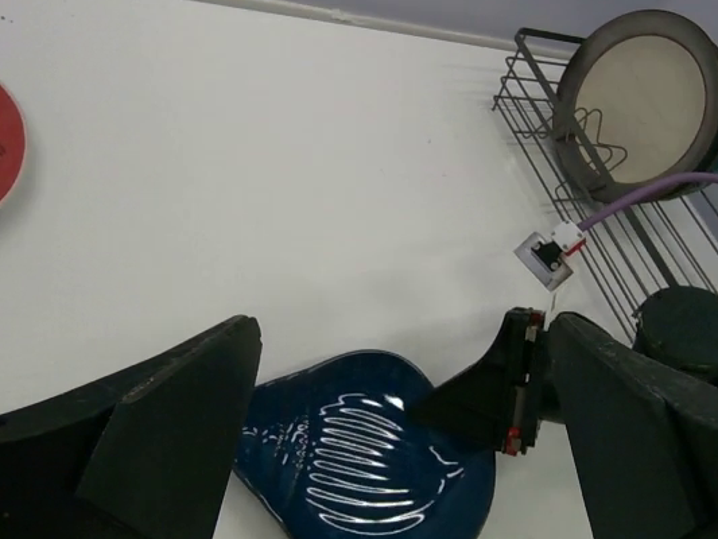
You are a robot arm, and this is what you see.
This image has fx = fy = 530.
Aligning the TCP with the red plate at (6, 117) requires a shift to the left.
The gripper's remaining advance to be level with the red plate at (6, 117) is 0.243 metres.
